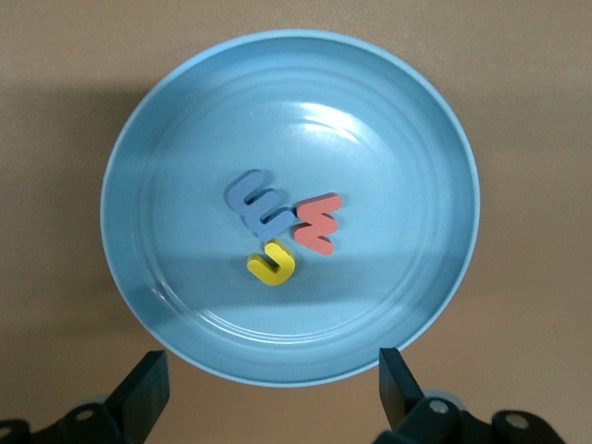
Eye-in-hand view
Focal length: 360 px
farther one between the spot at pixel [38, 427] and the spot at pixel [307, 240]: the spot at pixel [38, 427]
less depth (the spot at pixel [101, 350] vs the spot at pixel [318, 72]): the spot at pixel [318, 72]
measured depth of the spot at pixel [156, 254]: 198 mm
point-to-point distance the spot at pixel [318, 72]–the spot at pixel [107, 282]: 169 mm
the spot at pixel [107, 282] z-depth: 211 mm
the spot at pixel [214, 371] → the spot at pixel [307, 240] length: 94 mm
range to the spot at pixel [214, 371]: 209 mm
